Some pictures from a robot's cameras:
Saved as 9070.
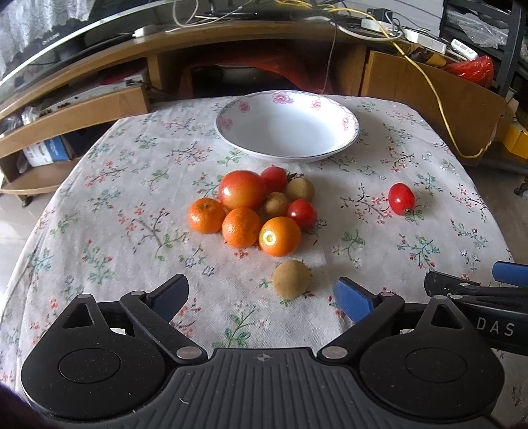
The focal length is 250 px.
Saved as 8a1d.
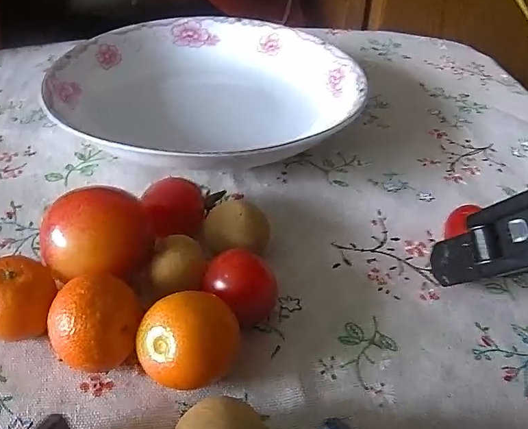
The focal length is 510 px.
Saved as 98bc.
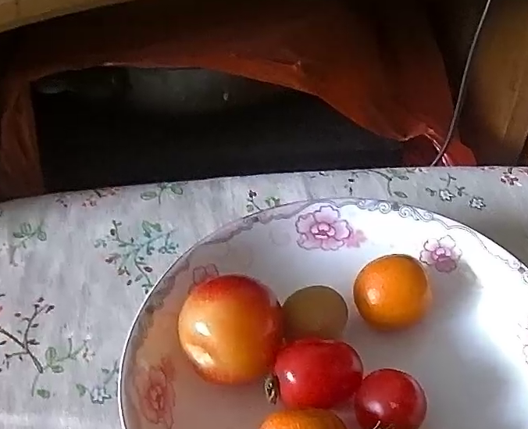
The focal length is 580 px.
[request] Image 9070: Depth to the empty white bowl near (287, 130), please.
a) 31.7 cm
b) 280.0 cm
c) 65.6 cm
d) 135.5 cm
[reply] a
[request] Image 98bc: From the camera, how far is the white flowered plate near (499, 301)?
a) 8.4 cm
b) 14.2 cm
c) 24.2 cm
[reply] c
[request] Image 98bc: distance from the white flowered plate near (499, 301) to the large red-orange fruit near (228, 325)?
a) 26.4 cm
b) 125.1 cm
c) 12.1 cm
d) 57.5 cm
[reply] c
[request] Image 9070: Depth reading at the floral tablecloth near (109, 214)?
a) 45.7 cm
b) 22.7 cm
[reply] b
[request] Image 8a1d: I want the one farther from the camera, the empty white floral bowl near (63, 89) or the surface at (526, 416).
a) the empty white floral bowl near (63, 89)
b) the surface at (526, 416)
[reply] a
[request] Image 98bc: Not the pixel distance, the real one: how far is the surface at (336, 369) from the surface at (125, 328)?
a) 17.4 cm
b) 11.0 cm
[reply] b
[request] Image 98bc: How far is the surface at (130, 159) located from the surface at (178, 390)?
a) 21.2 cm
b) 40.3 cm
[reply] a
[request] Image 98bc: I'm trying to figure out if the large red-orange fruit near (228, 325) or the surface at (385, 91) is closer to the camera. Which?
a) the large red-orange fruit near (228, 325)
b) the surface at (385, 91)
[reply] a
